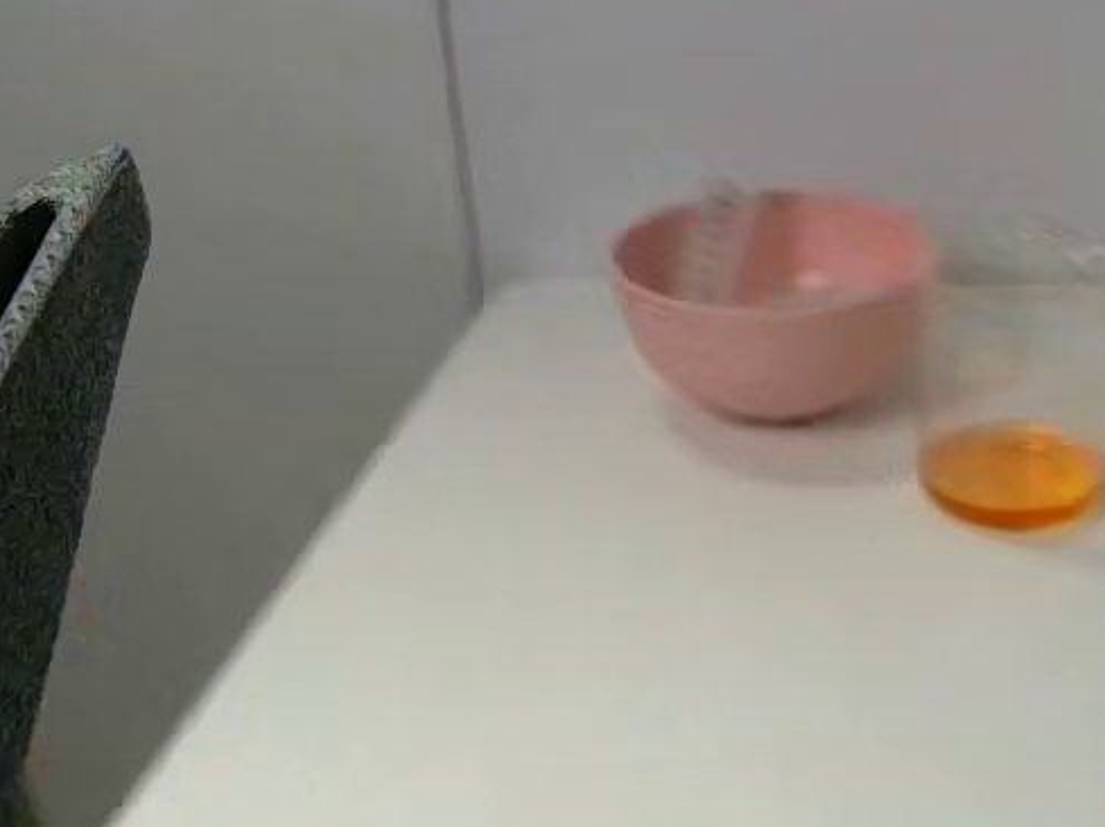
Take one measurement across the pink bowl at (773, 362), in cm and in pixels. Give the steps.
Physical span ≈ 12.9 cm
Opposite edges: (622, 307), (923, 307)
Span in the image = 923 − 622 = 301 px
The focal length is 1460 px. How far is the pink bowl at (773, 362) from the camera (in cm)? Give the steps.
Depth = focal length × physical span / span in the image = 1460 × 12.9 / 301 = 62.6 cm
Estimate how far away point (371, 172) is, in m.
0.850
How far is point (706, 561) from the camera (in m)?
0.570
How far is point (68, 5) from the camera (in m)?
0.842
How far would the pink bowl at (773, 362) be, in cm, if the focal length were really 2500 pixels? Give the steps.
Depth = focal length × physical span / span in the image = 2500 × 12.9 / 301 = 107.1 cm
